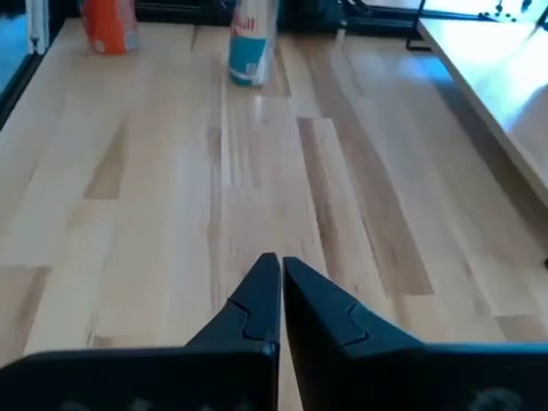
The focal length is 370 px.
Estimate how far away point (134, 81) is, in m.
0.46
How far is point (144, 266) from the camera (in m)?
0.30
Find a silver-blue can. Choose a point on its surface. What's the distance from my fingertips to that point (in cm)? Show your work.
Where the fingertips would meet: at (289, 269), depth ≈ 10.9 cm
Silver-blue can: at (249, 46), depth ≈ 42.6 cm
Forward = object depth - fingertip depth = 42.6 - 10.9 = 31.7 cm
Right of the fingertips ≈ -1.5 cm
Down from the fingertips ≈ -20.3 cm
Total distance = √(forward² + right² + down²) = √(31.7² + (-1.5)² + (-20.3)²) = 37.7 cm
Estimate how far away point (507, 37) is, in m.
0.53
